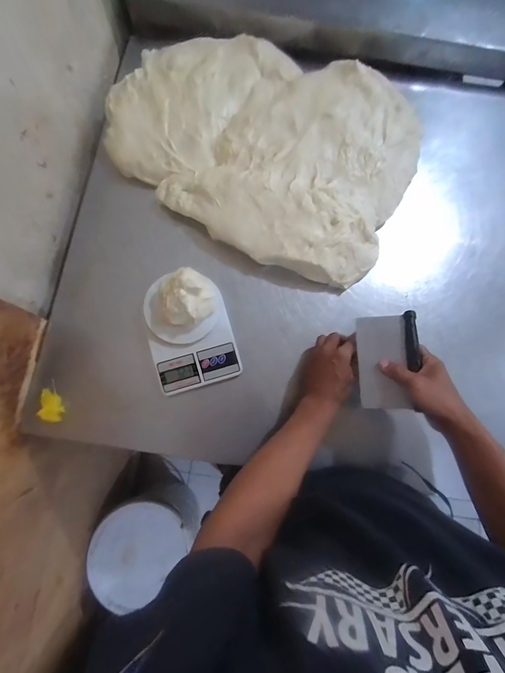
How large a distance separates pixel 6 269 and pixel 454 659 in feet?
2.270

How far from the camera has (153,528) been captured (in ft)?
3.325

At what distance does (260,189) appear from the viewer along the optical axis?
2.012ft

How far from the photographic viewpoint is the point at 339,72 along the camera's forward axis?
66.1 cm

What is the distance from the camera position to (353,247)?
2.022ft

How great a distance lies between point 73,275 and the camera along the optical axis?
0.658 m

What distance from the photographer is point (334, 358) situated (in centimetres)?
53.5

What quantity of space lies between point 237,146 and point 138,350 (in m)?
0.437

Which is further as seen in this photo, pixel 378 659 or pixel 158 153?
pixel 158 153

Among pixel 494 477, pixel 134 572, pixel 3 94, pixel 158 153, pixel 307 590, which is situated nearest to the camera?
pixel 307 590

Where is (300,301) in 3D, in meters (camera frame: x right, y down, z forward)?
(0.093, -0.067, 0.649)

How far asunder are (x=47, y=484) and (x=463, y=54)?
4.233 feet

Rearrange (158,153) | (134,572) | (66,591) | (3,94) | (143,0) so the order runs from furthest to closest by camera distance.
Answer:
(134,572)
(66,591)
(143,0)
(158,153)
(3,94)

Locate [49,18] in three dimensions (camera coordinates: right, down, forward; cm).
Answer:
(-33.6, -52.6, 55.0)

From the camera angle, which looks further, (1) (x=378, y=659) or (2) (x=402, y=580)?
(2) (x=402, y=580)

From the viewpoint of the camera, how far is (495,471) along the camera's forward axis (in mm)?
410

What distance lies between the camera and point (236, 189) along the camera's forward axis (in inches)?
24.25

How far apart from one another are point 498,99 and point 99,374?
1.072 meters

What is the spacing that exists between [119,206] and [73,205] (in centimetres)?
10.4

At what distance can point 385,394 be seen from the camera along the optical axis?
20.66 inches

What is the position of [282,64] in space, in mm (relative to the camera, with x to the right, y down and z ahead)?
(62, -552, 675)

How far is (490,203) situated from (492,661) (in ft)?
2.693

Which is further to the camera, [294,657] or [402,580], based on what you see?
[402,580]
